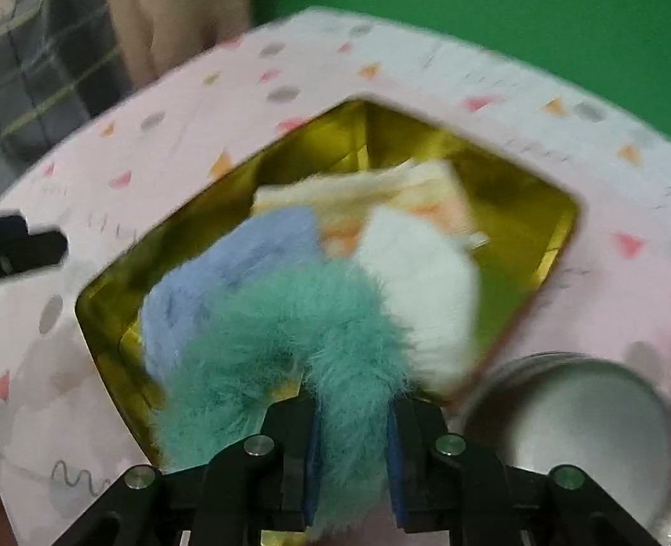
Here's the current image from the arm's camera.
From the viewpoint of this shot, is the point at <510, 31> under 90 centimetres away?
yes
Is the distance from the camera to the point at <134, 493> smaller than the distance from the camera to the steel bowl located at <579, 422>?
yes
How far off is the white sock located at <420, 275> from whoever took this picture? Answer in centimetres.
17.9 centimetres
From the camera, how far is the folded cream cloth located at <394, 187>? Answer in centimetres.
22.4 centimetres
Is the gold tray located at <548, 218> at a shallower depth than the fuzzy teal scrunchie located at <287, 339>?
no
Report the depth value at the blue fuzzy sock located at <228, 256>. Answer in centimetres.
18.6 centimetres
